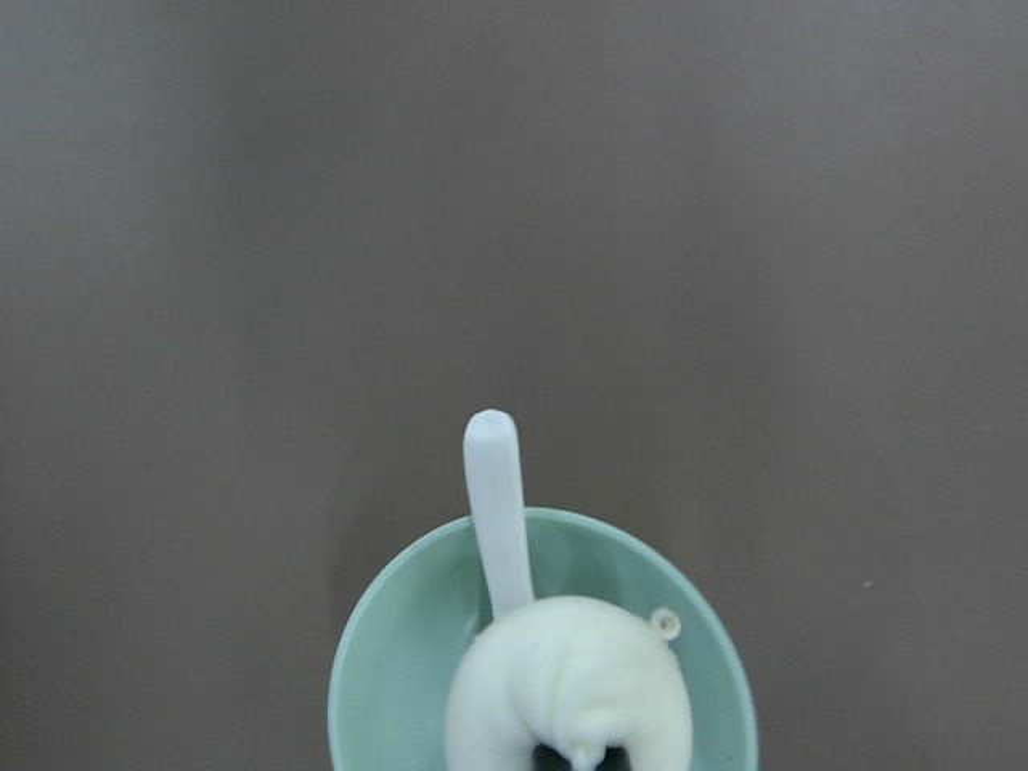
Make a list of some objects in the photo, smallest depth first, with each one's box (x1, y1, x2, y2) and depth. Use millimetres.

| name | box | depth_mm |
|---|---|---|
| white round plush toy | [445, 596, 692, 771] | 208 |
| light green bowl | [328, 508, 758, 771] | 270 |

